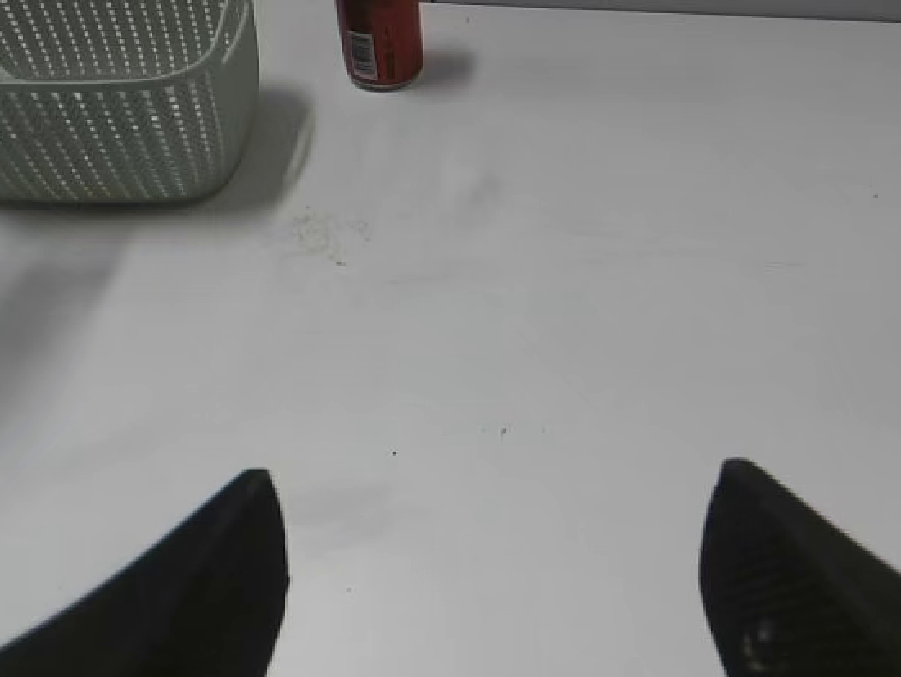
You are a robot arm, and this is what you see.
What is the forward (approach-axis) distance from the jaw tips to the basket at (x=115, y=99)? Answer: Measured along the approach axis, the fingertips are short of the basket at (x=115, y=99) by 32.6 centimeters.
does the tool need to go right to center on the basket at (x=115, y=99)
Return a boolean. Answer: False
